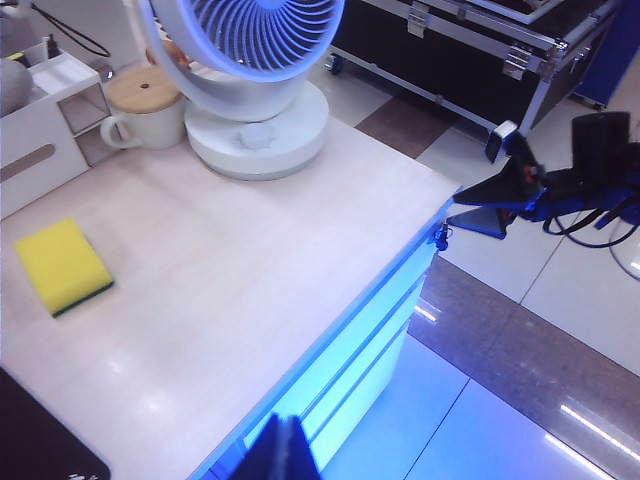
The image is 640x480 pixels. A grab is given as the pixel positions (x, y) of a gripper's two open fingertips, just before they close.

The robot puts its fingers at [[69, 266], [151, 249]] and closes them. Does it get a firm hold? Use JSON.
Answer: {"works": false, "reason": "finger_hits_object"}

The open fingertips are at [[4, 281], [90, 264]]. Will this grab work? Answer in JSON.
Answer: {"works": false, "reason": "finger_hits_object"}

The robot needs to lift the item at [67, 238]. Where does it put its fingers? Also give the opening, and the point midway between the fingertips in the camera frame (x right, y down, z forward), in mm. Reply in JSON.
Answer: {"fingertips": [[26, 289], [105, 250]], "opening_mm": 89, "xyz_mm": [-298, 32, 520]}

